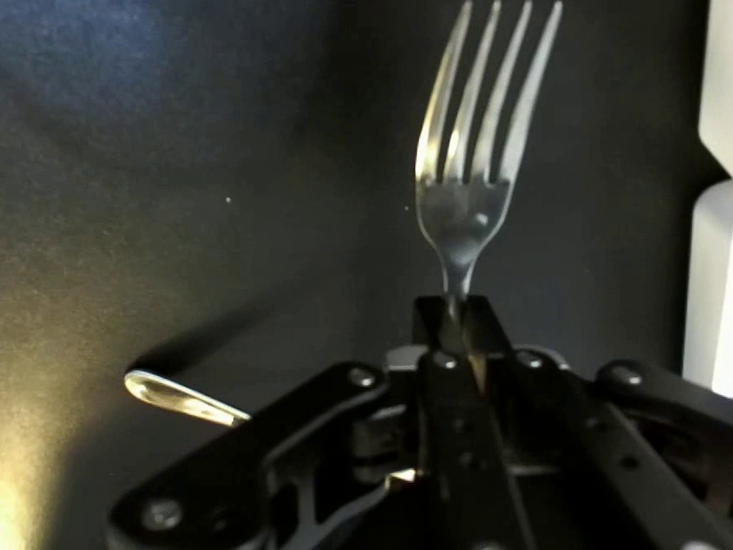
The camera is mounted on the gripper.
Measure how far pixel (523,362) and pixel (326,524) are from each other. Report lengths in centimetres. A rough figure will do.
5 cm

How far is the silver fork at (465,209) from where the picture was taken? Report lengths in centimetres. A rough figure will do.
16 cm

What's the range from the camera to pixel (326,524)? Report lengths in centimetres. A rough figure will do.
11 cm

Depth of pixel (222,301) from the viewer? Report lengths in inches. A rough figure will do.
9 in

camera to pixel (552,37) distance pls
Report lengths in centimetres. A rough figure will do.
18 cm

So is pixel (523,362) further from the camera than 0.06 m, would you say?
yes

